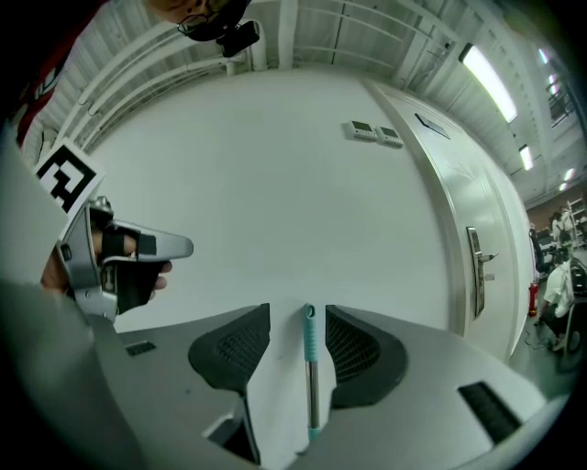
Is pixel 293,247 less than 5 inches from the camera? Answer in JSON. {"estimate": false}
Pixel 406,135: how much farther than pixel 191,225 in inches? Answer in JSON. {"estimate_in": 4.9}
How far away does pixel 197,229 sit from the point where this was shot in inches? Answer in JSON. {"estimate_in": 10.4}
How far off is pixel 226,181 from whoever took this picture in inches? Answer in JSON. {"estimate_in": 11.8}
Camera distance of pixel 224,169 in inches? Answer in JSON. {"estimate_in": 12.2}
